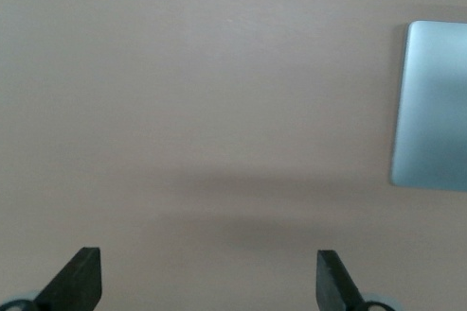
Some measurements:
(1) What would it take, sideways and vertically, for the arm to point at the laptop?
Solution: 30.1 cm right, then 3.0 cm up
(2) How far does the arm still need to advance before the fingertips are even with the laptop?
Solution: approximately 29.9 cm
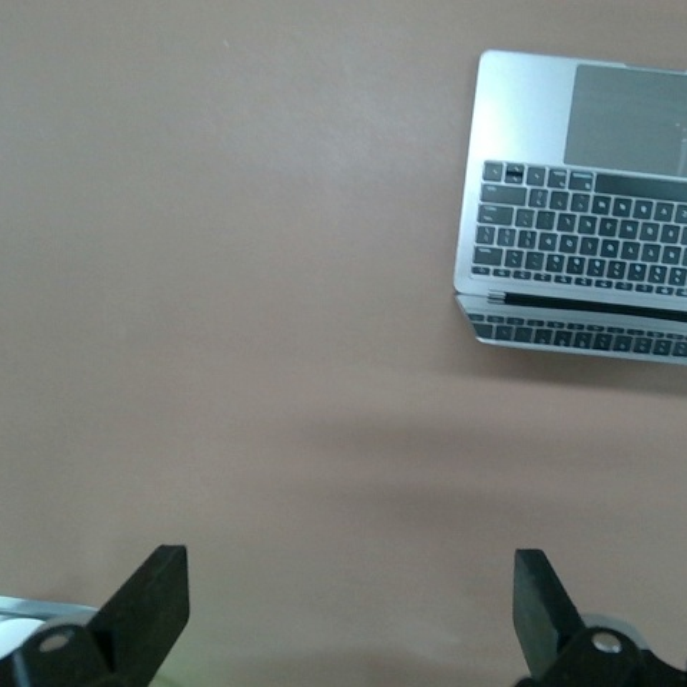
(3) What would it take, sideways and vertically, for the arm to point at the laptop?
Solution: 23.1 cm right, then 17.2 cm up
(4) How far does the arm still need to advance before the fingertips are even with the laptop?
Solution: approximately 34.4 cm
